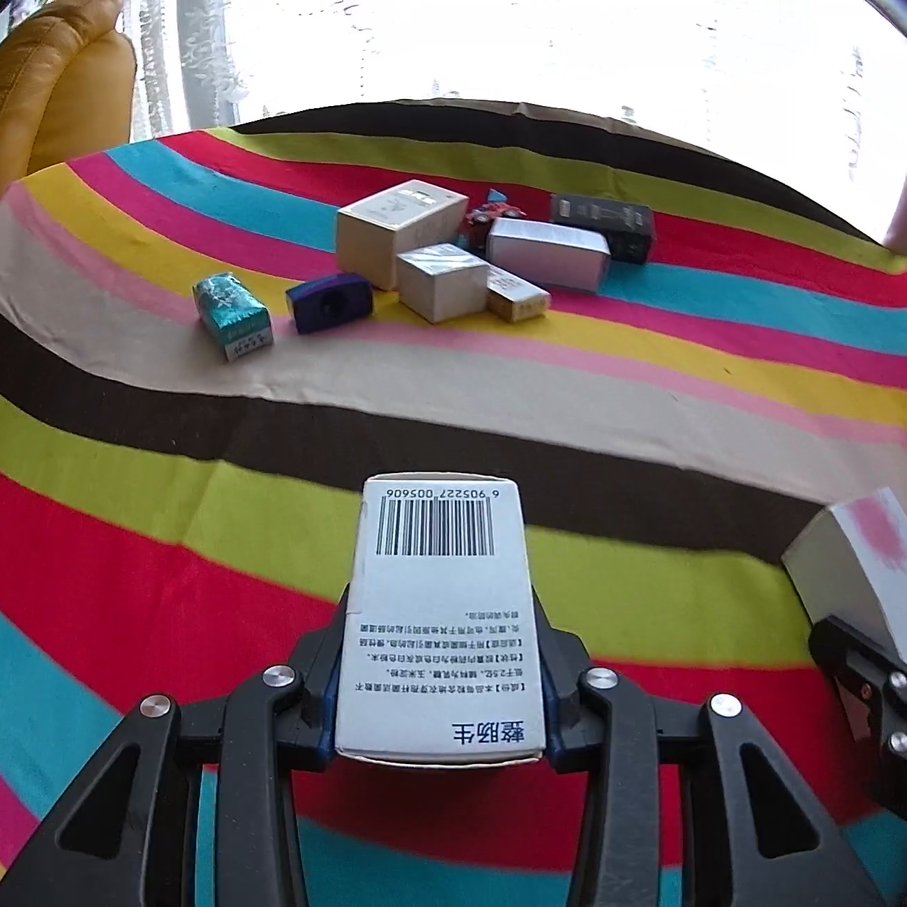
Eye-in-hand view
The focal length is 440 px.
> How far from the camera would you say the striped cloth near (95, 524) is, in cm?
Depth: 15.9 cm.
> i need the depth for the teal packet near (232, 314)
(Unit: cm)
Estimated at 22.5 cm.
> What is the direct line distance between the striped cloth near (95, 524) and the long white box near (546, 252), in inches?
Around 12.8 in.
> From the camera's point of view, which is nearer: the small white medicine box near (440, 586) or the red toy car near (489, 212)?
It's the small white medicine box.
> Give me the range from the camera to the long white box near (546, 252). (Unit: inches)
It's roughly 10.8 in from the lens.
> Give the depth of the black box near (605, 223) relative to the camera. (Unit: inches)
I'd say 11.0 in.
